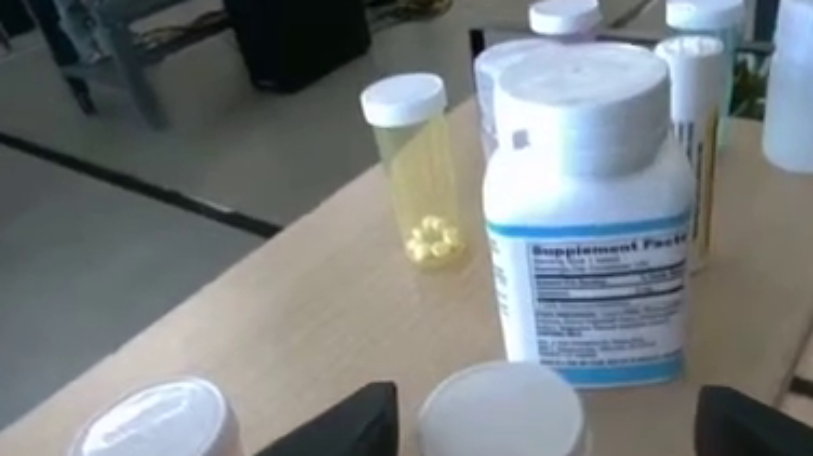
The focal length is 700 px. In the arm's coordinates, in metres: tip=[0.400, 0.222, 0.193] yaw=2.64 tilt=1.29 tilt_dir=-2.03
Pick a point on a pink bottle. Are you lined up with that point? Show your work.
Pink bottle: pixel (504, 433)
Where the gripper would land, going straight down: (562, 419)
Gap right in the picture ≈ -0.009 m
Gap up in the picture ≈ -0.005 m
Picture right, in the arm's axes = (cos(yaw), sin(yaw)) = (cos(2.64), sin(2.64)) = (-0.877, 0.481)
Picture up, in the arm's axes = (-sin(yaw), cos(yaw)) = (-0.481, -0.877)
Move = gap right · picture right + gap up · picture up = -0.009 · (-0.877, 0.481) + (-0.005) · (-0.481, -0.877) = (0.010, 0.000) m
Goal = tip + move = (0.400, 0.222) + (0.010, 0.000) = (0.410, 0.222) m
Distance to move = √(0.010² + 0.000²) = 0.010 m
Lined up (within 0.02 m)? 0.010 < 0.02, so yes
